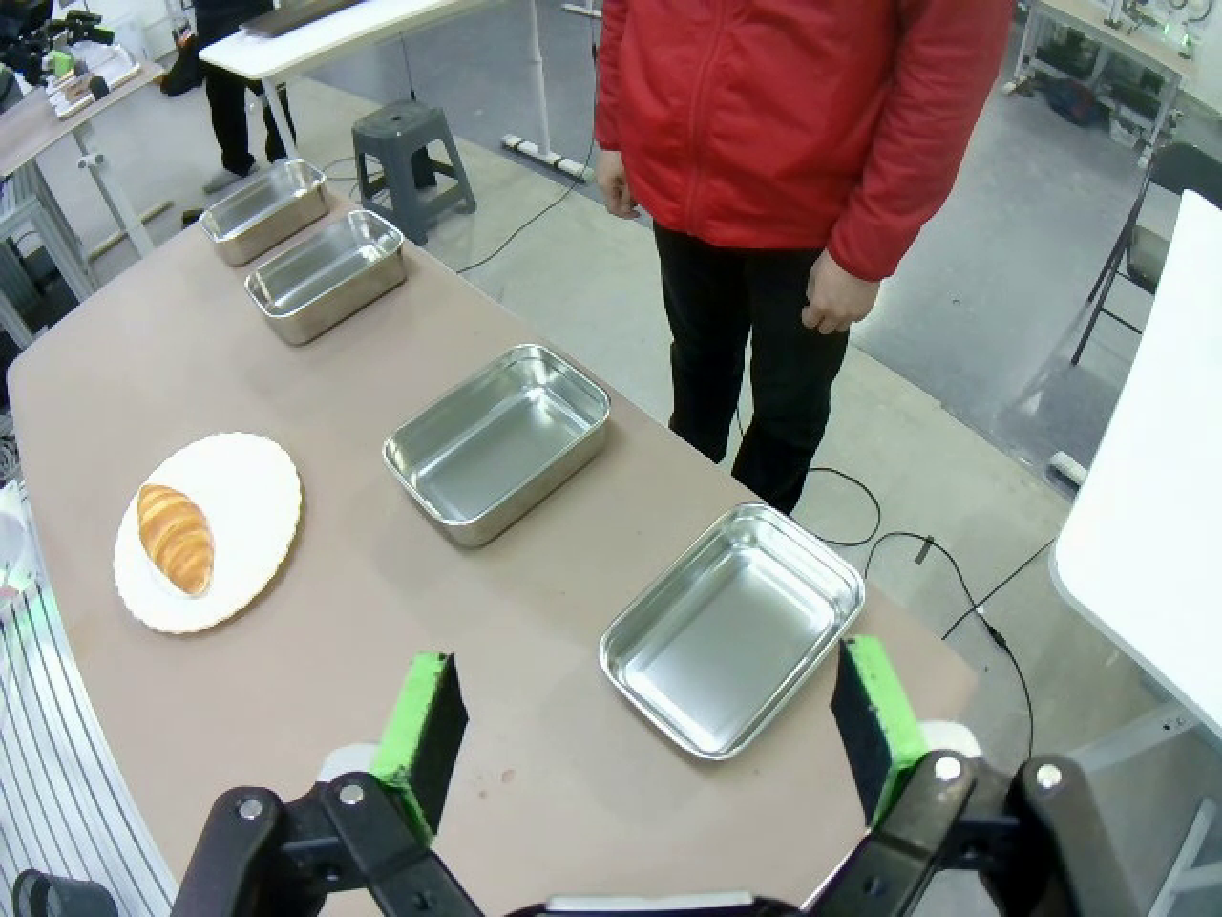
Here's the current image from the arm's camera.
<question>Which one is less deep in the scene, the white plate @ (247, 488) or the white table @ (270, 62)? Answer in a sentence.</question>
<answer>Of the white plate @ (247, 488) and the white table @ (270, 62), the shallower in depth is the white plate.</answer>
